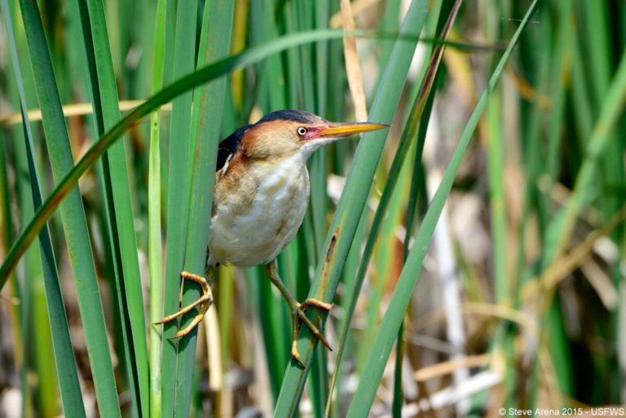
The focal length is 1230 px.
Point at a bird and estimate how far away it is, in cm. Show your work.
Position in the image: (265, 202)
Endpoints: (184, 335), (294, 109)
Apparent span = √((294 - 184)² + (335 - 109)²) = 251 px
Actual span ≈ 15.5 cm
Depth = focal length · actual span / apparent span = 1230 · 15.5 / 251 = 76.0 cm
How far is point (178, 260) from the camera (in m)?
0.61
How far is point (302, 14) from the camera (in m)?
0.73
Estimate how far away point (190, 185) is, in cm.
61.5
